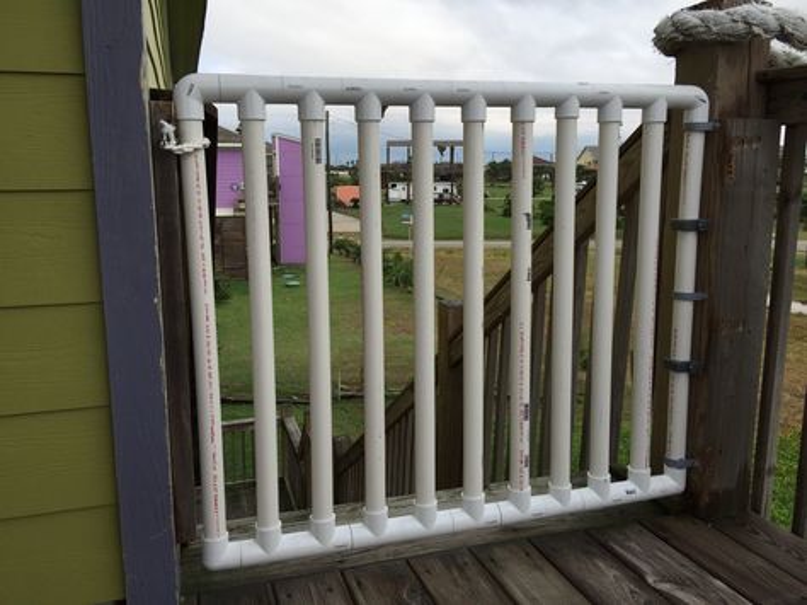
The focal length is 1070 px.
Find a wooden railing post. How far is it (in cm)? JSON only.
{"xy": [731, 271], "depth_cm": 234.7}
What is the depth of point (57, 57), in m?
1.824
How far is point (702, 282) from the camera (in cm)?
236.1
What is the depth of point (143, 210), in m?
1.898
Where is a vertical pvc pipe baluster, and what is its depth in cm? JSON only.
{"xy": [259, 324], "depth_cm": 207.0}
